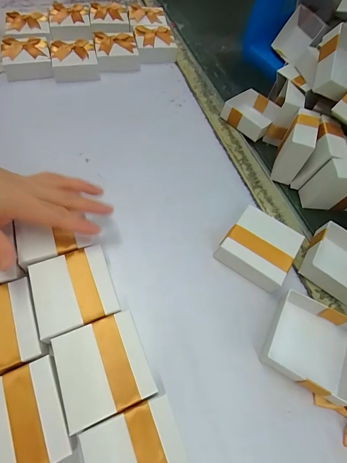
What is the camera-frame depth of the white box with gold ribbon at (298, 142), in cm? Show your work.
Edges: (314, 112), (279, 183)
Actual span parallel to the image plane ≈ 10.6 cm
Span in the image = √((314 − 279)² + (183 − 112)²) = 79 px
Focal length ≈ 270 px
Distance = focal length × actual span ÷ span in the image = 270 × 10.6 ÷ 79 = 36.2 cm
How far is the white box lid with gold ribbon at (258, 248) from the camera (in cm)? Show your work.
Edges: (229, 230), (291, 267)
Actual span parallel to the image plane ≈ 8.0 cm
Span in the image = √((291 − 229)² + (267 − 230)²) = 72 px
Distance = focal length × actual span ÷ span in the image = 270 × 8.0 ÷ 72 = 30.0 cm
